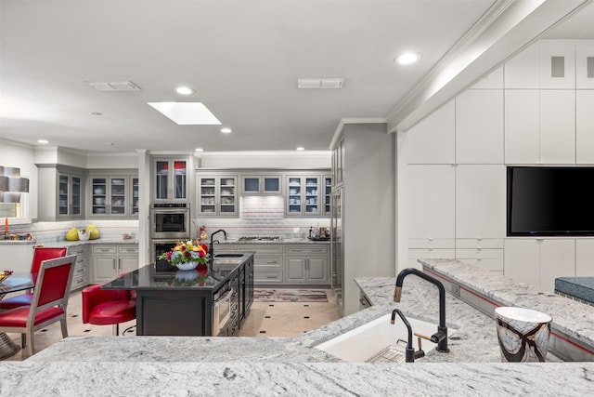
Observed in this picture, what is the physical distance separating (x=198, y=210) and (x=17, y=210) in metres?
2.89

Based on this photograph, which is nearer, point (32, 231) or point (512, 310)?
point (512, 310)

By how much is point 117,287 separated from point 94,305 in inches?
30.4

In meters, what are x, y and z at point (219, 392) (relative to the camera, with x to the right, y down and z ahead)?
(-0.17, 0.43, 0.70)

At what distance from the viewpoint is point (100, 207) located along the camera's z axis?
646 cm

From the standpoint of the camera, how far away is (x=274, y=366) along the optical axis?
79cm

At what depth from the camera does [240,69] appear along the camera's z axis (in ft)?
7.80

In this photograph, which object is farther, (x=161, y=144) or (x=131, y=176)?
(x=131, y=176)

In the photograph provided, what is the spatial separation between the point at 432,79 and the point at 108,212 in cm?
640

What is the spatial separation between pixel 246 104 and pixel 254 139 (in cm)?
184

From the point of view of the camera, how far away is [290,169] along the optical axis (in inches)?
246

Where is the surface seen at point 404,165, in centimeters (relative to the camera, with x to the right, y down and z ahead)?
(122, -38, 361)

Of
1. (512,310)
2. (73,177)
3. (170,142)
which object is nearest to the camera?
(512,310)

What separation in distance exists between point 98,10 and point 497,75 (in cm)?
375

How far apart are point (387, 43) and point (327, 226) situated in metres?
4.80

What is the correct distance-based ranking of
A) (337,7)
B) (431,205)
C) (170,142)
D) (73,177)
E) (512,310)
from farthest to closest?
(73,177)
(170,142)
(431,205)
(337,7)
(512,310)

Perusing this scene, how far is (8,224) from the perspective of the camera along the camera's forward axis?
5.11 metres

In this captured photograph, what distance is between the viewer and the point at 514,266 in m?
3.53

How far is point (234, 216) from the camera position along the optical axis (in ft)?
20.7

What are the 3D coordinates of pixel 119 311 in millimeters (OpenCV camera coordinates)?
(-1721, 1097, 3074)

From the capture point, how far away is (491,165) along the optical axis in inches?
138

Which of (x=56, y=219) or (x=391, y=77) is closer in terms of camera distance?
(x=391, y=77)

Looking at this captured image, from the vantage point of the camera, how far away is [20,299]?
353 centimetres
